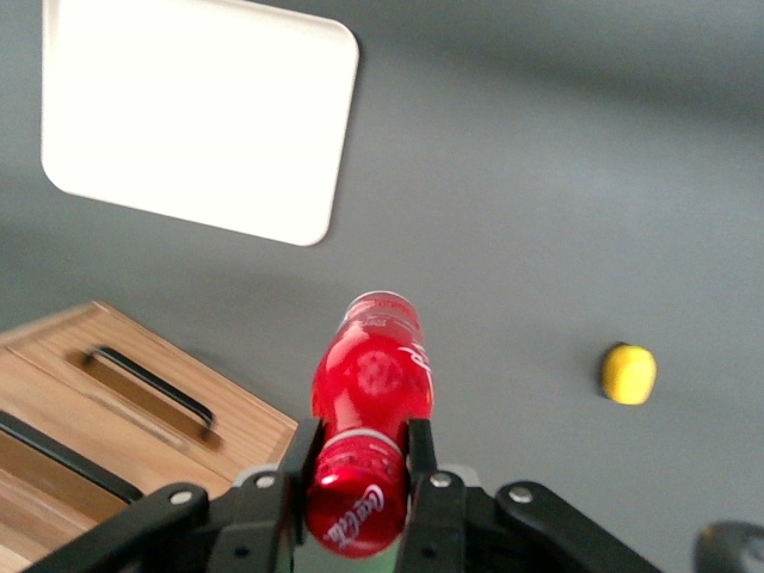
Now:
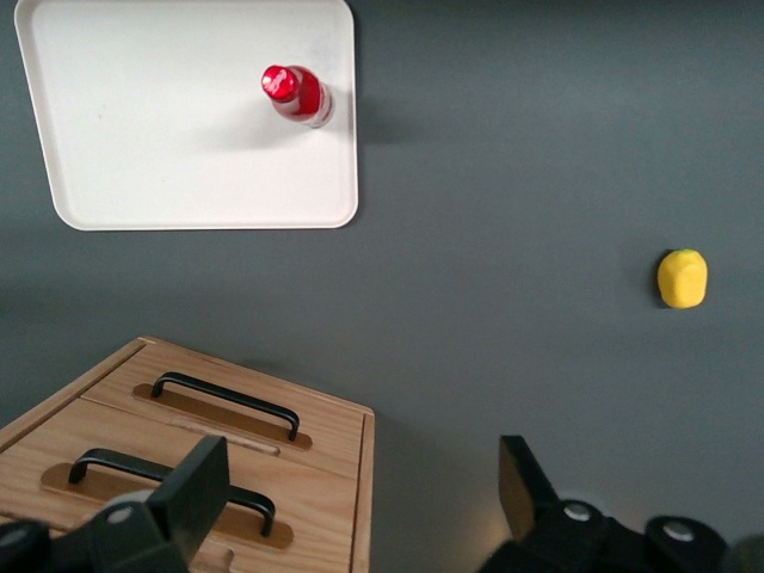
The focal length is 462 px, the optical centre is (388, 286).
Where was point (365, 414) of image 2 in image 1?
[289, 428]
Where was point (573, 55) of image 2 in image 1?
[564, 134]
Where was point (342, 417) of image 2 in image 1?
[264, 426]
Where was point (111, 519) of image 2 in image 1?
on the gripper
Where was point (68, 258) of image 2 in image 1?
[47, 213]
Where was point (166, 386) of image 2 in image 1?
[98, 357]
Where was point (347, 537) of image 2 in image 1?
hidden
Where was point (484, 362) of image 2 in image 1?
hidden
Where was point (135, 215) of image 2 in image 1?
[117, 188]
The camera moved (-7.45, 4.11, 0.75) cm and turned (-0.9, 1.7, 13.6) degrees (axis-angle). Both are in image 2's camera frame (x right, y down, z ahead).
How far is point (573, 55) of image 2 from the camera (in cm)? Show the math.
Same point in image 1: (564, 134)
Lens distortion: small
With the camera's turn undone = (564, 134) rotated by (0.9, -1.7, -13.6) degrees = (508, 92)
Parallax in x = 508 - 573 = -65 px
Pixels from centre = 508 - 388 = 120 px
Depth = (focal length · move right - pixels from centre · move ahead) / parallax = (462 · (-7.45) - 120 · 0.75) / (-65) = (-3441.9 - 90) / (-65) = -3531.9 / (-65) = 54.3 cm
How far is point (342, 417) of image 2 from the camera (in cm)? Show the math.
Same point in image 1: (264, 426)
Lens distortion: small
With the camera's turn undone = (264, 426) rotated by (0.9, -1.7, -13.6) degrees = (286, 446)
Parallax in x = 286 - 342 = -56 px
Pixels from centre = 286 - 388 = -102 px
Depth = (focal length · move right - pixels from centre · move ahead) / parallax = (462 · (-7.45) - (-102) · 0.75) / (-56) = (-3441.9 - (-76.5)) / (-56) = -3365.4 / (-56) = 60.1 cm
